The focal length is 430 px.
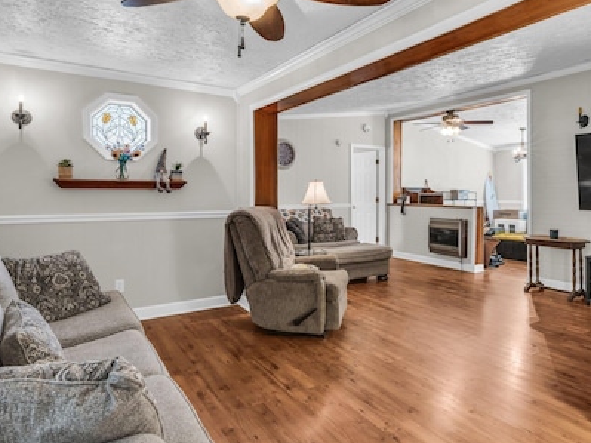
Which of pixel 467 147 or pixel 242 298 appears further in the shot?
pixel 467 147

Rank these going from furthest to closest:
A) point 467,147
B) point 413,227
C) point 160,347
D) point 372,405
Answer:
point 467,147 > point 413,227 > point 160,347 > point 372,405

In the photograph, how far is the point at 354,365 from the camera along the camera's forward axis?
3.05 metres

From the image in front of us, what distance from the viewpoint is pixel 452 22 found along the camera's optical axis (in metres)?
2.21

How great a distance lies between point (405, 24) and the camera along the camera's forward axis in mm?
2517

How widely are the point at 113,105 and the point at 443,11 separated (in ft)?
10.6

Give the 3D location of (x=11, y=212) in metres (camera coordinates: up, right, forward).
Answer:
(0.09, -2.40, 3.88)

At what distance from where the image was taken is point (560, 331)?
3.57 metres

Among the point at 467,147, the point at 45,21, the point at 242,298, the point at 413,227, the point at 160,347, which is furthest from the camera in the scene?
the point at 467,147

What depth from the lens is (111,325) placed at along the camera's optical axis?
2501 millimetres

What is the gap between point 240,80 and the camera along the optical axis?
437cm

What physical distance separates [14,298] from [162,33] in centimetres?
200

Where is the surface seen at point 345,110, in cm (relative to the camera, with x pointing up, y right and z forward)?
(188, 87, 702)

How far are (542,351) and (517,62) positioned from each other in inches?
118

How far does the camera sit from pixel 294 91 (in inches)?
147

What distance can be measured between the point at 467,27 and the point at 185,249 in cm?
343

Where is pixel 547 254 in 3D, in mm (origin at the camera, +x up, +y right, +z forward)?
(-401, 3133, 5039)

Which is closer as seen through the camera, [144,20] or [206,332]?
[144,20]

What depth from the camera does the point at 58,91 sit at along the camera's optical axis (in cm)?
396

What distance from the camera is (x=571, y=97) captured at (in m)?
4.61

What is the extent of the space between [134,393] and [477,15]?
2.22 metres

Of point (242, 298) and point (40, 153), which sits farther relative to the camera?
point (242, 298)

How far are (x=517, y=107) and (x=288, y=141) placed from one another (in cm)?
382
